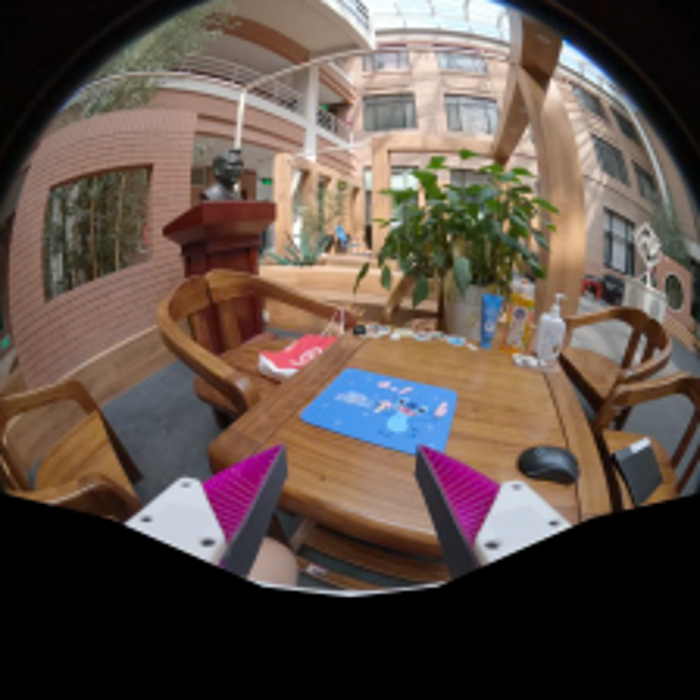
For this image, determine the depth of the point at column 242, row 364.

1031 mm.

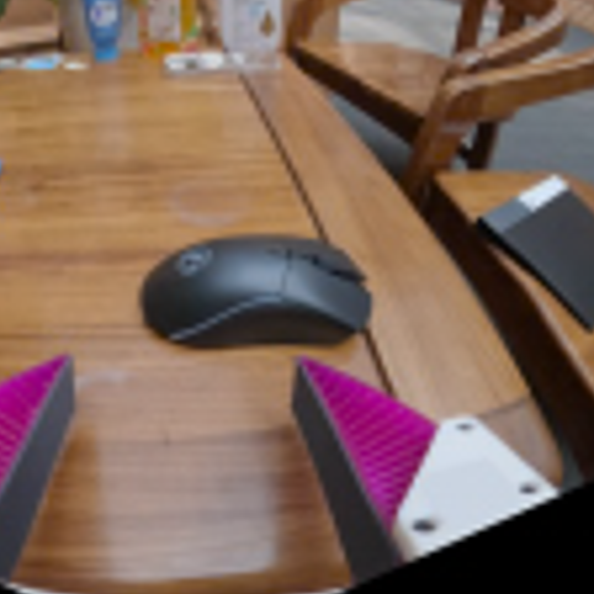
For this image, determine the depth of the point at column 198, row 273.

228 mm.

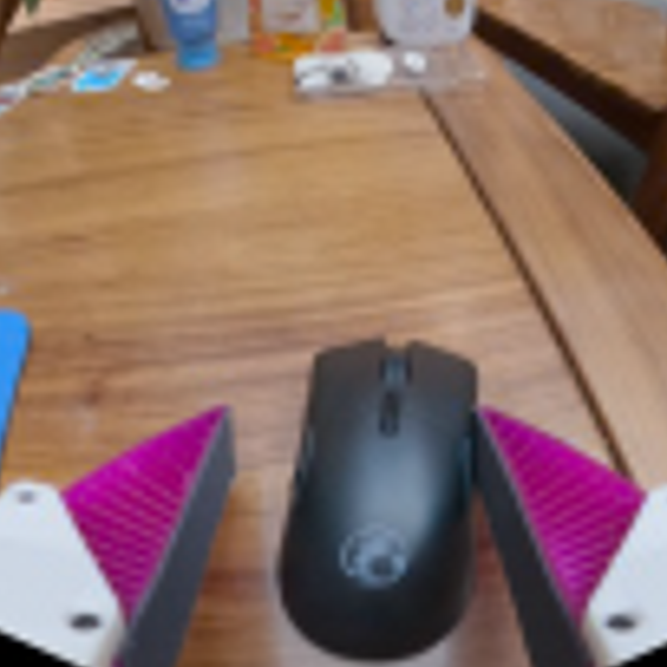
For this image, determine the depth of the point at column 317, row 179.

330 mm.

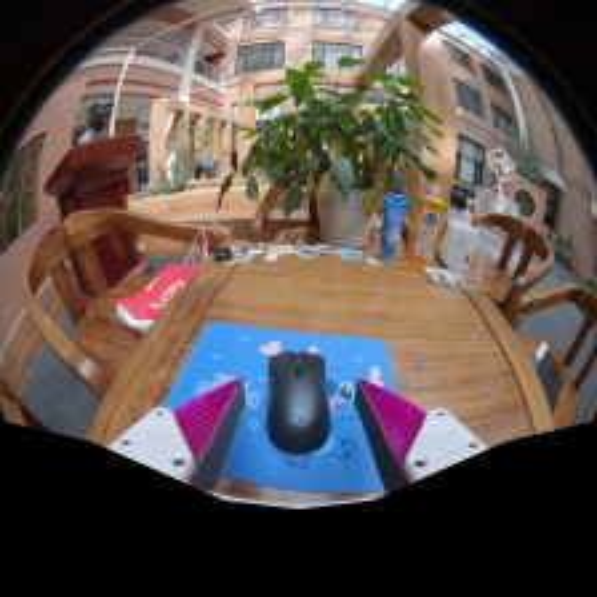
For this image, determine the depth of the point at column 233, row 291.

407 mm.

